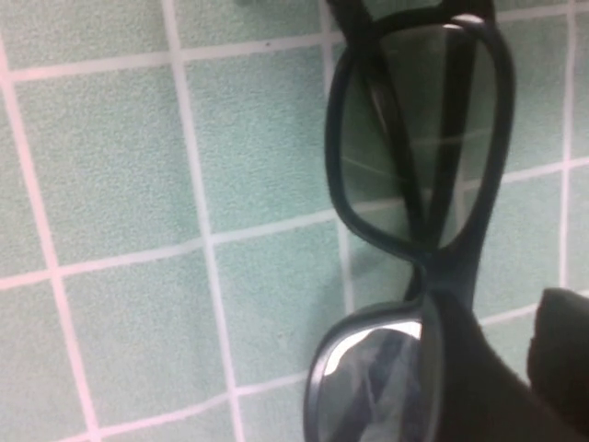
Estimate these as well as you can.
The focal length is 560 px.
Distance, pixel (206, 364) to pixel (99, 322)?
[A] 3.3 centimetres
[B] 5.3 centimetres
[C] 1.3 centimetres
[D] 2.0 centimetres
A

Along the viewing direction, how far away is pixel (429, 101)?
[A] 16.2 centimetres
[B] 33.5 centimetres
A

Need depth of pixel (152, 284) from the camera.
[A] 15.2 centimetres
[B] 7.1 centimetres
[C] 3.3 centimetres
A

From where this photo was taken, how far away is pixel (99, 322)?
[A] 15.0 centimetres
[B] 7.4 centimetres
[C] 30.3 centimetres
A

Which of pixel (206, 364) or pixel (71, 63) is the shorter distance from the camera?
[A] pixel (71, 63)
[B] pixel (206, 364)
A

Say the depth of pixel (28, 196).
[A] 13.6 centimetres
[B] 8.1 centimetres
A

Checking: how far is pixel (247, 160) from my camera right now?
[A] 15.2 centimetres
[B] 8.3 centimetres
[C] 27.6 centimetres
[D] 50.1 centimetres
A

